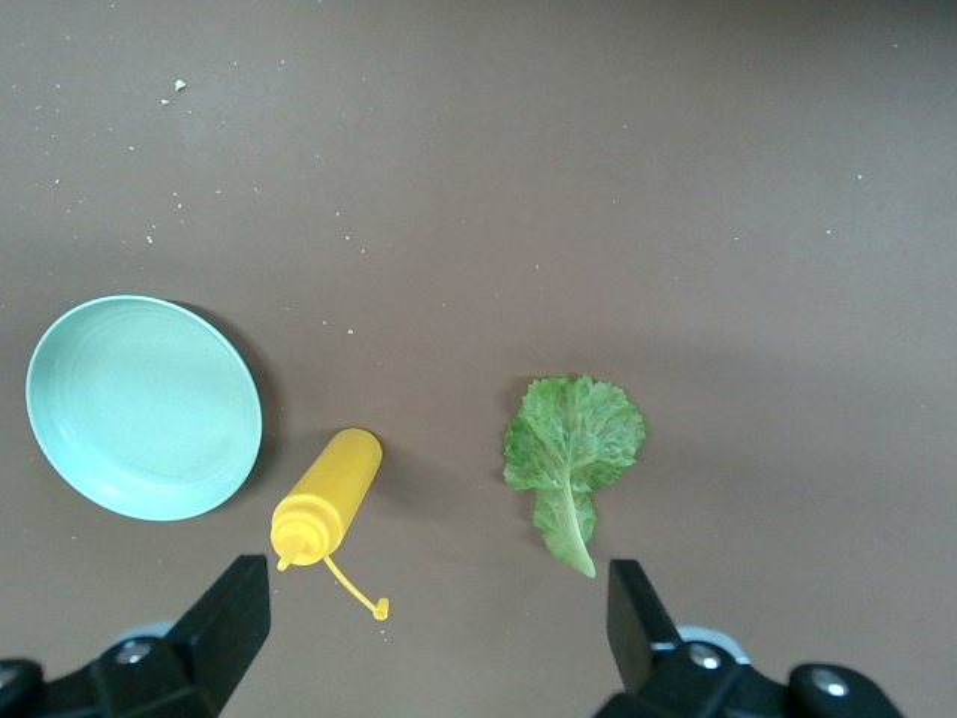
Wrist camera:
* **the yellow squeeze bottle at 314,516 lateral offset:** 9.0 centimeters to the left
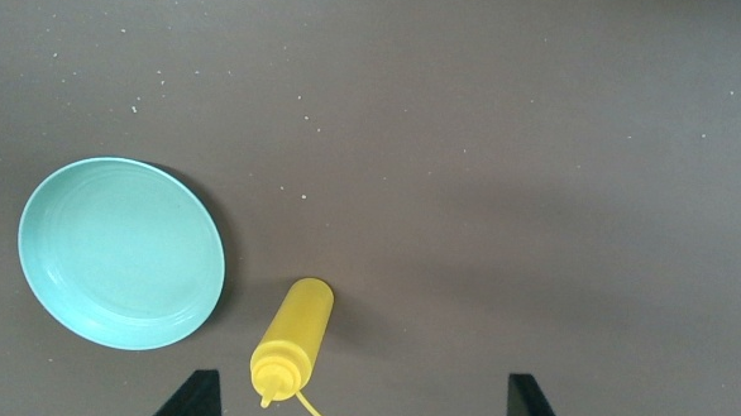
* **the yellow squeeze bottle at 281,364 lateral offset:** 7.4 centimeters to the left
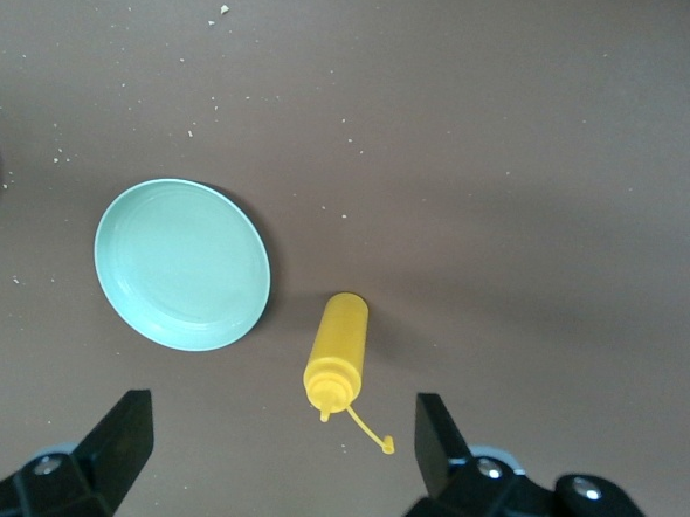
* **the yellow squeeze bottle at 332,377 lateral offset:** 2.3 centimeters to the right
